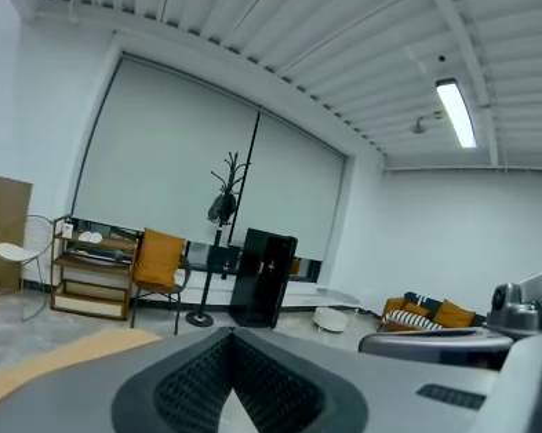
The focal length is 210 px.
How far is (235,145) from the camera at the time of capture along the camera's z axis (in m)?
2.518

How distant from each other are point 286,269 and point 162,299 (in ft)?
4.610

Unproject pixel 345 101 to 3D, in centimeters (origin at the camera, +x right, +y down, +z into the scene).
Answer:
(106.4, -158.5, 271.2)

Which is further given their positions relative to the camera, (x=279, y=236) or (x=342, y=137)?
(x=342, y=137)

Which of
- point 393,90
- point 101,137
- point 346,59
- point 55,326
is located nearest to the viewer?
point 55,326

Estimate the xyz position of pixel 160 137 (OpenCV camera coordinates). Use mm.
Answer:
(-1171, -887, 2000)

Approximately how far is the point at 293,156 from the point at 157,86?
1999 mm

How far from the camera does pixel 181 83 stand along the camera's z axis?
82.09 inches

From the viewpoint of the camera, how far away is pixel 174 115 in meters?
2.070

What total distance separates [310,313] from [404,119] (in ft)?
10.491

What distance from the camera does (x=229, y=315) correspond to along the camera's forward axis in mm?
2318

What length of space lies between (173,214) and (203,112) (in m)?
1.268

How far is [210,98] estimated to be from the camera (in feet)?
7.532

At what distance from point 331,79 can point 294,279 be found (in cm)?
297.7

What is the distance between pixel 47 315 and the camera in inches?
39.41

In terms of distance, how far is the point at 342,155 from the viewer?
12.000 feet

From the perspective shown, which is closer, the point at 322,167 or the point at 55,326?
the point at 55,326

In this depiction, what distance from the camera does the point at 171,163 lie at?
82.18 inches

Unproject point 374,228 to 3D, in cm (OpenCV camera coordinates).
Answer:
(203.4, 21.5, 400.9)

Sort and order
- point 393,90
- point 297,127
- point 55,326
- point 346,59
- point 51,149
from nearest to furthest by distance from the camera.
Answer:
1. point 55,326
2. point 51,149
3. point 346,59
4. point 393,90
5. point 297,127

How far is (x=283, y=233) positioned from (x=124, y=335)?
2.446 metres

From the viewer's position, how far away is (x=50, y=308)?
108.7cm

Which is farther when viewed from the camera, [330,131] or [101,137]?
[330,131]
